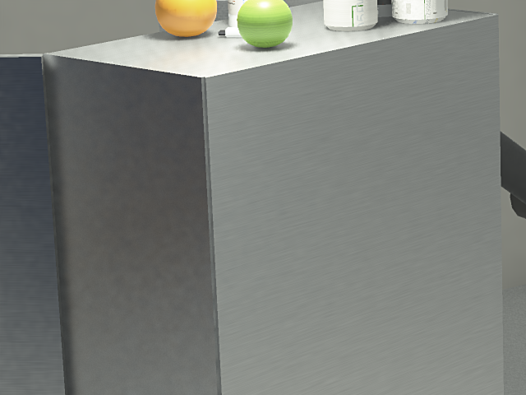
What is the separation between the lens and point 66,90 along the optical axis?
88.37 inches

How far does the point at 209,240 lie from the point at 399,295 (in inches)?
12.82

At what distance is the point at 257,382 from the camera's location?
219.6 cm

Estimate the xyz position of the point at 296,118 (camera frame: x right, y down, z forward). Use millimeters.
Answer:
(37, -88, 2178)

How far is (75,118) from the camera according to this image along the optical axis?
7.358 feet

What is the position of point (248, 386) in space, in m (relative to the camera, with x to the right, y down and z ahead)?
(-0.016, 0.209, 2.186)

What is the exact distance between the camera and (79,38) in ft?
18.26

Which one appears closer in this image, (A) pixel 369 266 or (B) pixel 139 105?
(B) pixel 139 105

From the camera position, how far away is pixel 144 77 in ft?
7.02

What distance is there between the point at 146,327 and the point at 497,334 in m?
0.50

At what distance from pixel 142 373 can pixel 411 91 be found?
45.3 cm

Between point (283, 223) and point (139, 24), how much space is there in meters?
3.53

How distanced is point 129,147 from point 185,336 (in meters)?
0.22

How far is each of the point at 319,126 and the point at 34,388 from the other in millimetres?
480

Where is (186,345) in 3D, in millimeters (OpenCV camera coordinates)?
(-84, 163, 2180)

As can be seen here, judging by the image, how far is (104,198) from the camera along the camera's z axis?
2233mm

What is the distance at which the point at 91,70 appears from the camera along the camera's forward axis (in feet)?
7.23

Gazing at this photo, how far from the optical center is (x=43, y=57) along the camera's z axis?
2.26m

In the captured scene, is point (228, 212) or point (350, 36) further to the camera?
point (350, 36)

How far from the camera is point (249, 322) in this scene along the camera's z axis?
2.17 m
